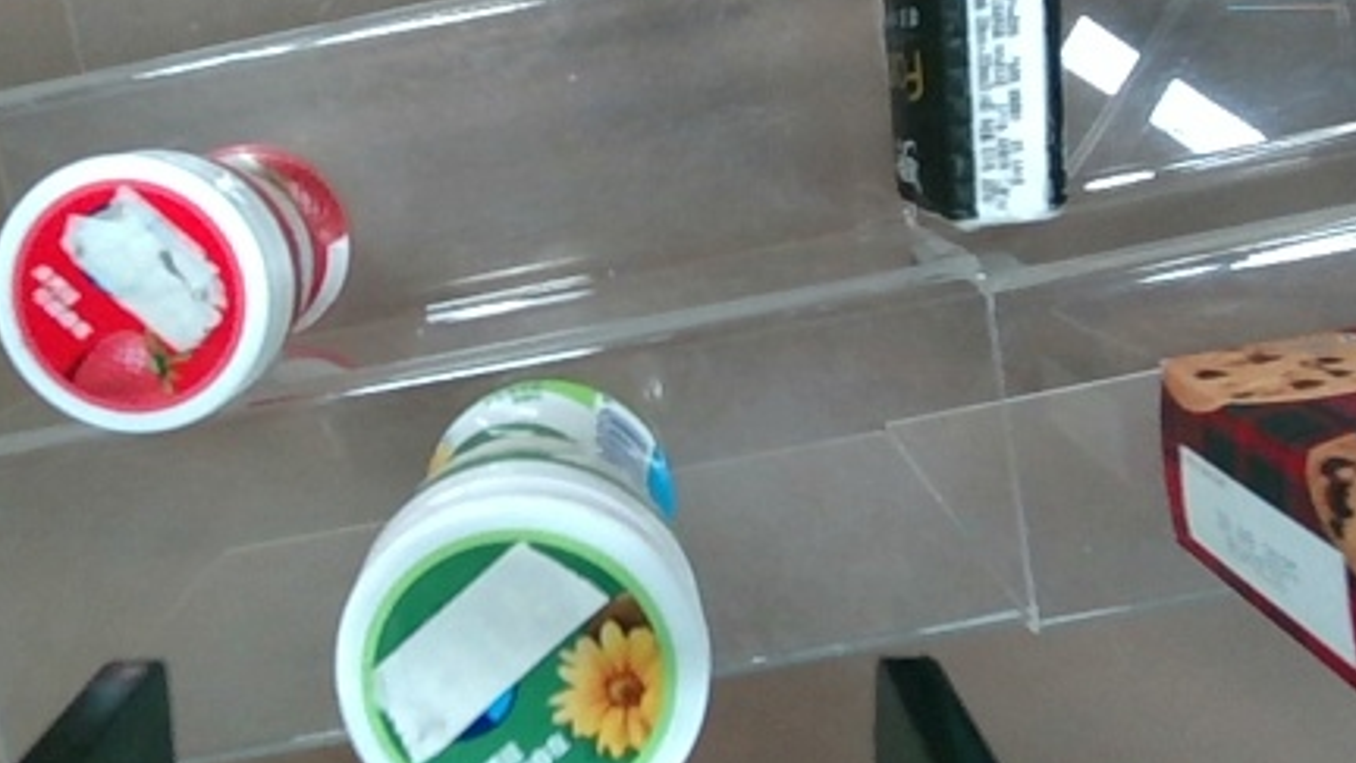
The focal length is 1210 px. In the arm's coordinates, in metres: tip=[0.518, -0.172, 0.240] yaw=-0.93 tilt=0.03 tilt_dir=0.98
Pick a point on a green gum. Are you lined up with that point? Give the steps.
Green gum: at (522, 645)
Where the gripper would land: (538, 617)
Gap right in the picture ≈ -0.003 m
Gap up in the picture ≈ -0.004 m
Picture right, in the arm's axes = (cos(yaw), sin(yaw)) = (cos(-0.93), sin(-0.93)) = (0.598, -0.802)
Picture up, in the arm's axes = (-sin(yaw), cos(yaw)) = (0.802, 0.598)
Move = gap right × picture right + gap up × picture up = -0.003 × (0.598, -0.802) + (-0.004) × (0.802, 0.598) = (-0.005, 0.000) m
Goal = tip + move = (0.518, -0.172) + (-0.005, 0.000) = (0.513, -0.172) m
Distance to move = √((-0.005)² + 0.000²) = 0.005 m
Lined up (within 0.02 m)? 0.005 < 0.02, so yes
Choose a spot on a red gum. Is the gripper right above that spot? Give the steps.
Red gum: at (161, 281)
Where the gripper would land: (538, 617)
Gap right in the picture ≈ -0.075 m
Gap up in the picture ≈ 0.042 m
Picture right, in the arm's axes = (cos(yaw), sin(yaw)) = (cos(-0.93), sin(-0.93)) = (0.598, -0.802)
Picture up, in the arm's axes = (-sin(yaw), cos(yaw)) = (0.802, 0.598)
Move = gap right × picture right + gap up × picture up = -0.075 × (0.598, -0.802) + 0.042 × (0.802, 0.598) = (-0.011, 0.085) m
Goal = tip + move = (0.518, -0.172) + (-0.011, 0.085) = (0.507, -0.087) m
Distance to move = √((-0.011)² + 0.085²) = 0.086 m
Lined up (within 0.02 m)? 0.086 ≥ 0.02, so no
